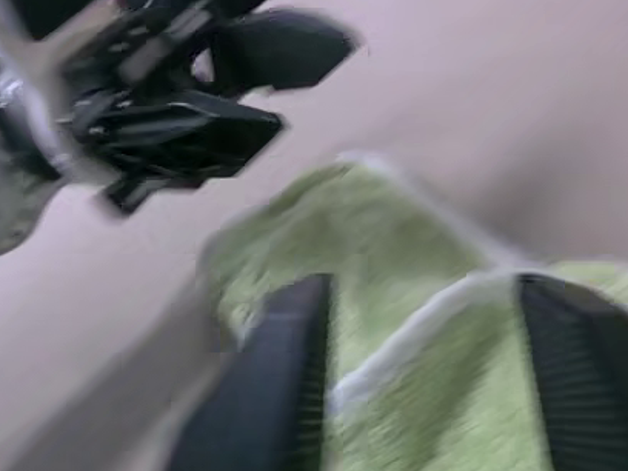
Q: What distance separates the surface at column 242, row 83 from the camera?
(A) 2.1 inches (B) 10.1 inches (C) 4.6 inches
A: (B)
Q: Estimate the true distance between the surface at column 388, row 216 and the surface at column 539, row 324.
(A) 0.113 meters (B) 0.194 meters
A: (B)
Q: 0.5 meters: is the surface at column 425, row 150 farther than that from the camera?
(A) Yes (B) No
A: (B)
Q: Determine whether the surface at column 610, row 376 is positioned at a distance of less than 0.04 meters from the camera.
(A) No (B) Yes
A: (A)
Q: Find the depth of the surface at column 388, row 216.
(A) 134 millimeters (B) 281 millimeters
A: (B)
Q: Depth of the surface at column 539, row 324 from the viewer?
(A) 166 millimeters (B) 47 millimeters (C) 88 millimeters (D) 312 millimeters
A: (C)
